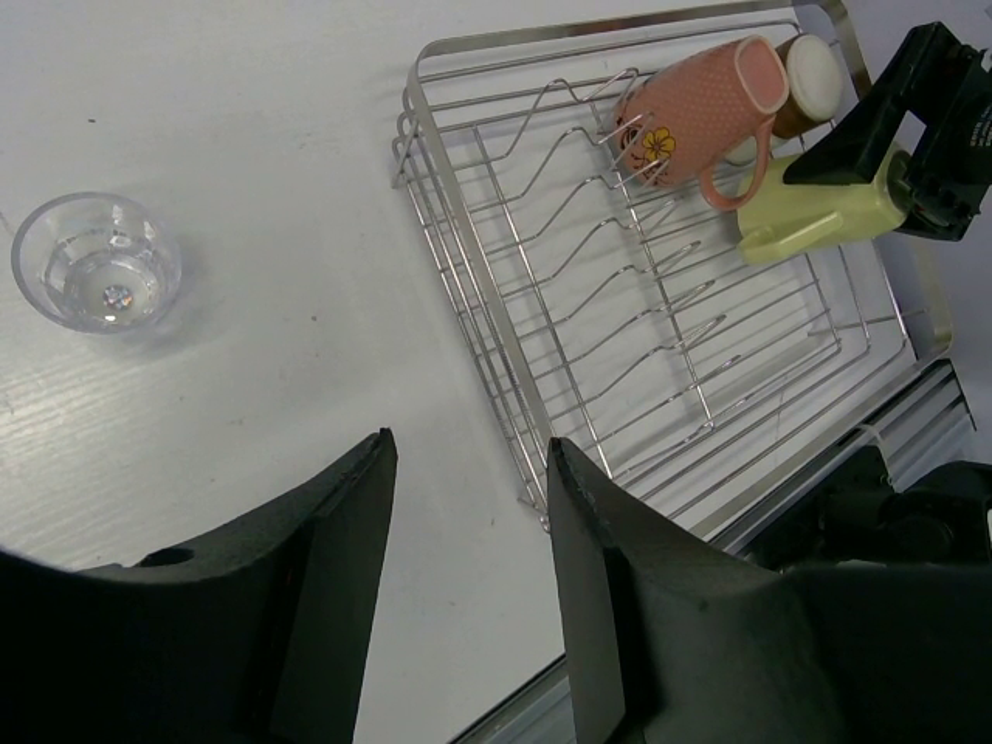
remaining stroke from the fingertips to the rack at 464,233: 18.0 cm
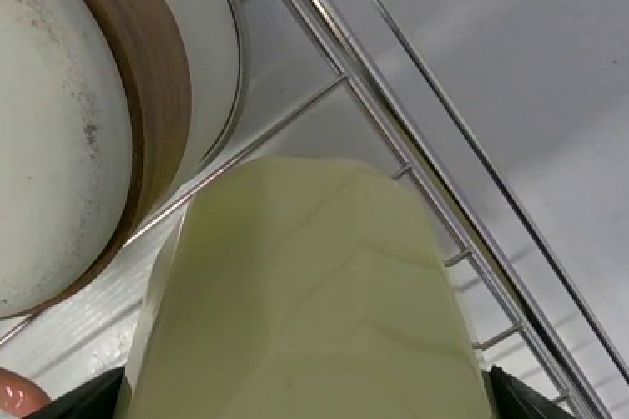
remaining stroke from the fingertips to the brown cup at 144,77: 0.8 cm
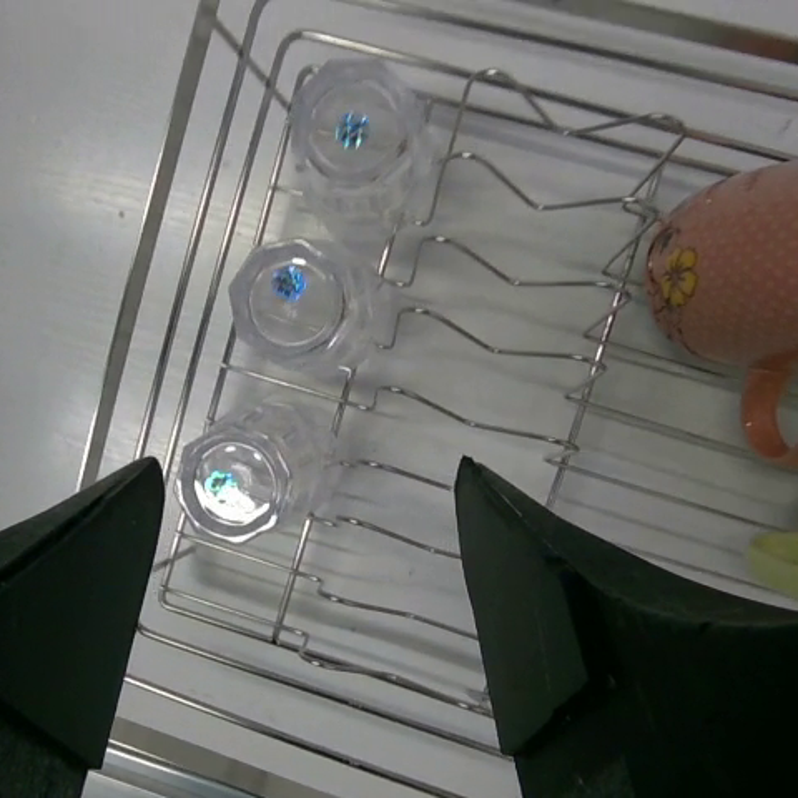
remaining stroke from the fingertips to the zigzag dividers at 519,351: 14.8 cm
